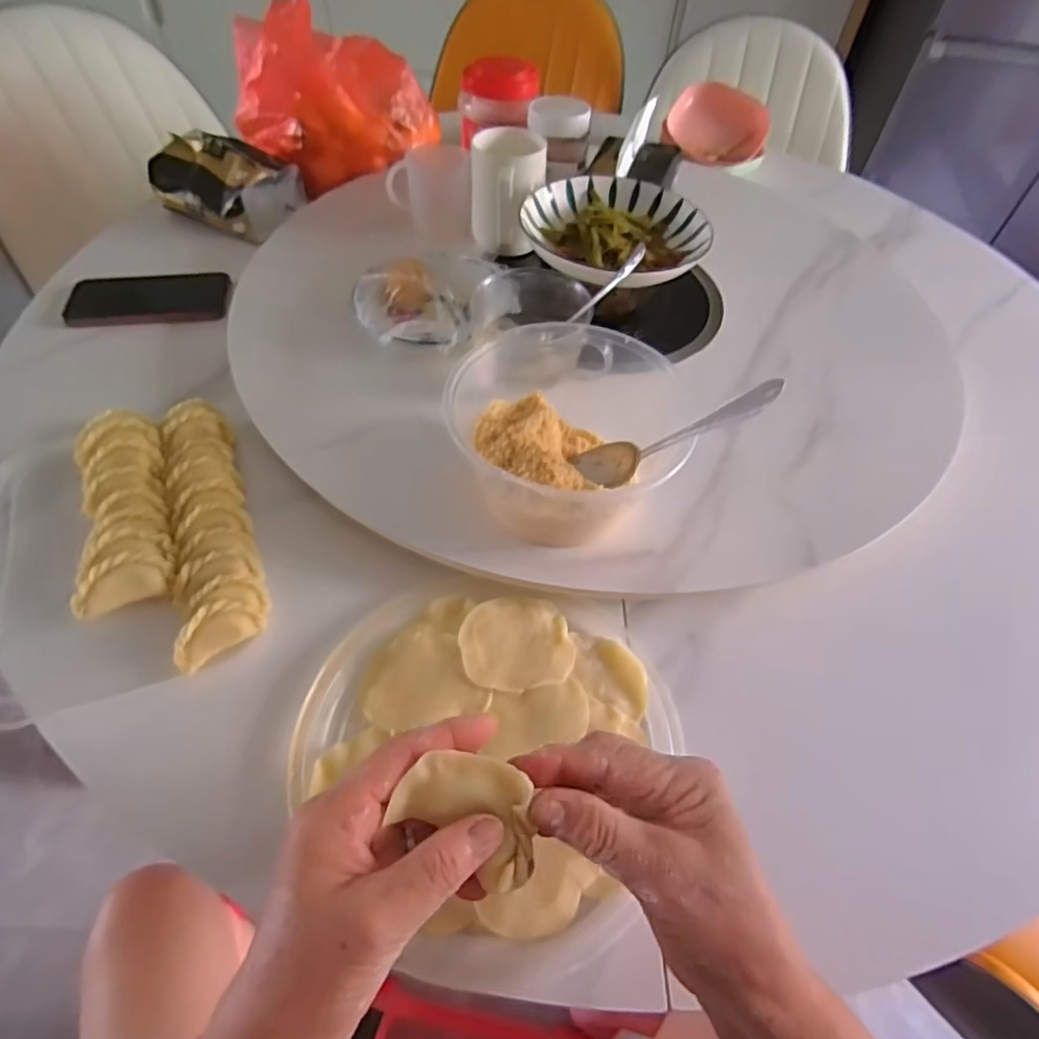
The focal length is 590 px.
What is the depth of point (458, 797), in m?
0.252
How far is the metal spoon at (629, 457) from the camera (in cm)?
39.8
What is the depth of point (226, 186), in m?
0.686
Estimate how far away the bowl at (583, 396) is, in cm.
45.2
